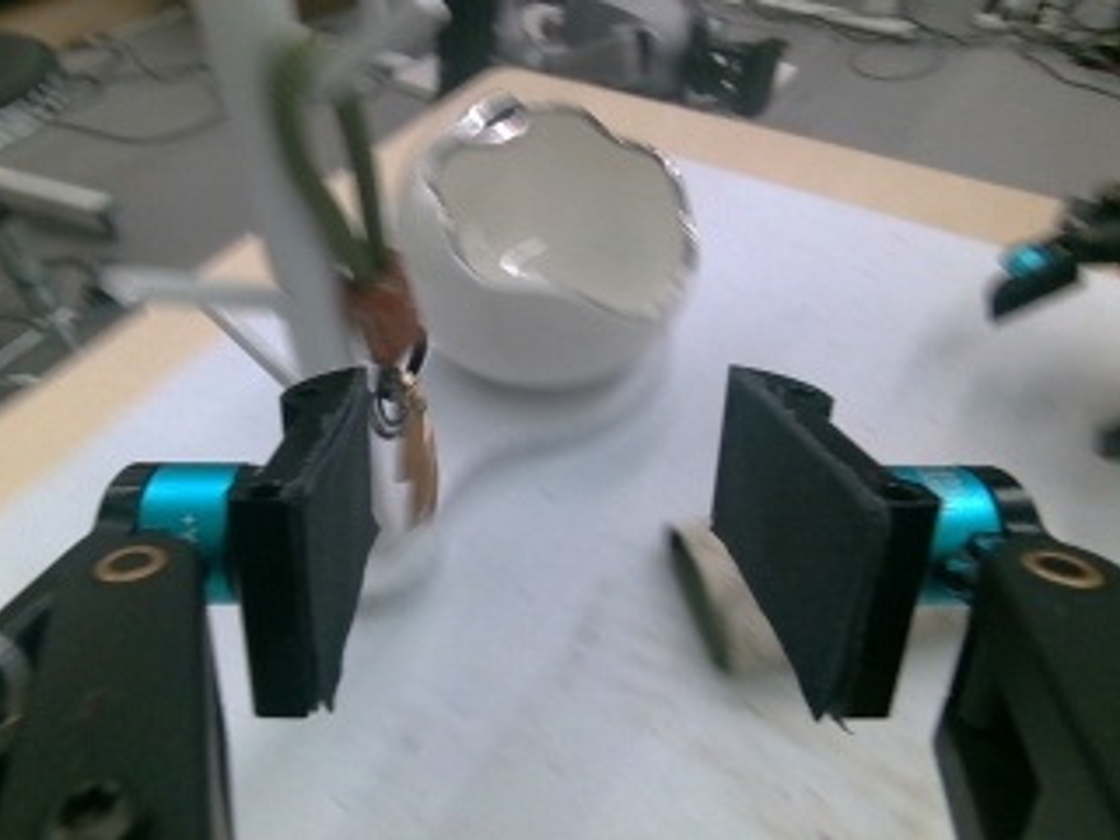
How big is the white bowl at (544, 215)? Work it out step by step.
Actual span ≈ 12.5 cm
Opposite edges: (407, 172), (668, 322)
Span in the image = √((668 − 407)² + (322 − 172)²) = 301 px
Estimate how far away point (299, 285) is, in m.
0.201
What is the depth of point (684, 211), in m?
0.340
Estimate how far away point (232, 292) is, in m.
0.195
